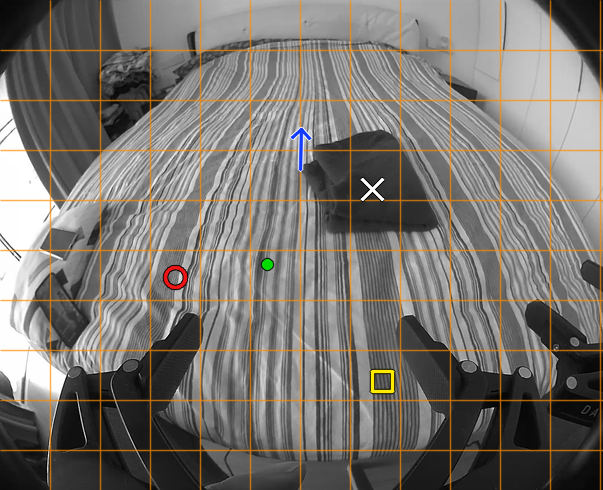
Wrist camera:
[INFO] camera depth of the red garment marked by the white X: 0.343 metres.
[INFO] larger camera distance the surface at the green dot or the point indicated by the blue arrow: The point indicated by the blue arrow.
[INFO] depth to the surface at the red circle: 0.309 metres.
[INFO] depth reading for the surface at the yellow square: 0.210 metres.
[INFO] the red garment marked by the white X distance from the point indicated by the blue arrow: 0.308 metres.
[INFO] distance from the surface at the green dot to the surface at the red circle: 0.142 metres.
